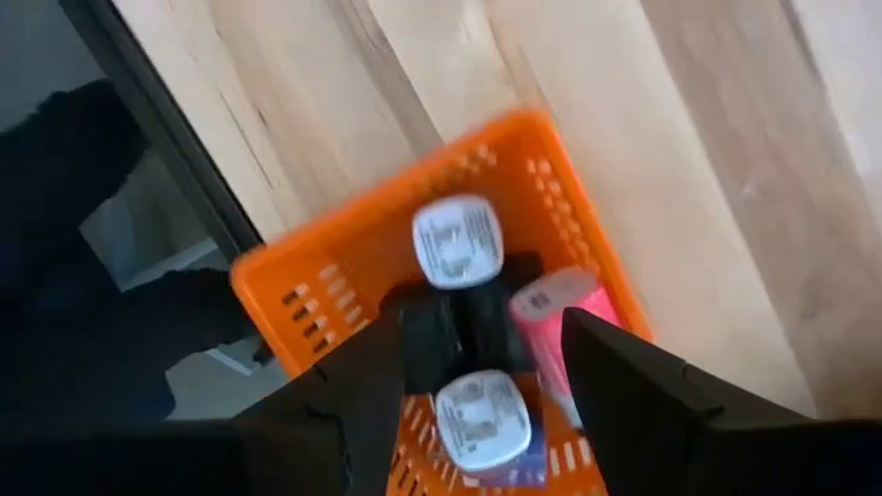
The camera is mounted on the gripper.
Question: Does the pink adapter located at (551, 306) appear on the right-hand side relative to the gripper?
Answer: Yes

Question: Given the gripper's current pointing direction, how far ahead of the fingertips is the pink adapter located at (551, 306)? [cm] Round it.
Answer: Around 3 cm

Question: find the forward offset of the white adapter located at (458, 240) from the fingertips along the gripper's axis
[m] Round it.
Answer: Around 0.05 m

